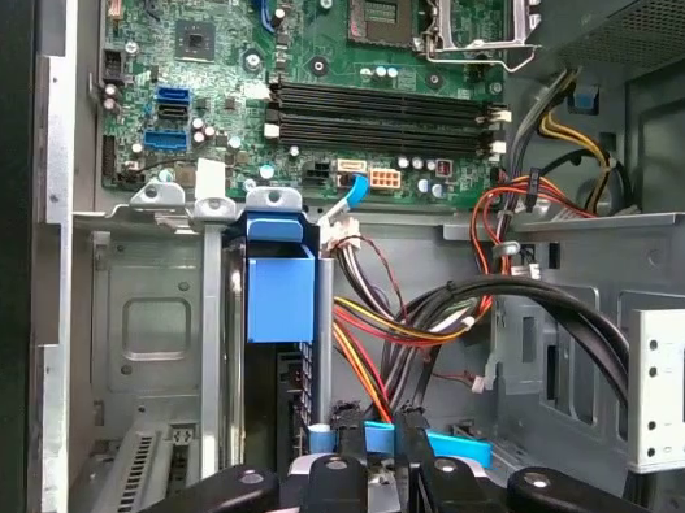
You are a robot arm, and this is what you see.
From the lens, the surface at (343, 317) is about 26.1 centimeters away.
The surface at (272, 175) sits 29.4 centimeters from the camera.
Of the surface at (511, 412) and the surface at (326, 490), the shallower in depth is the surface at (326, 490).
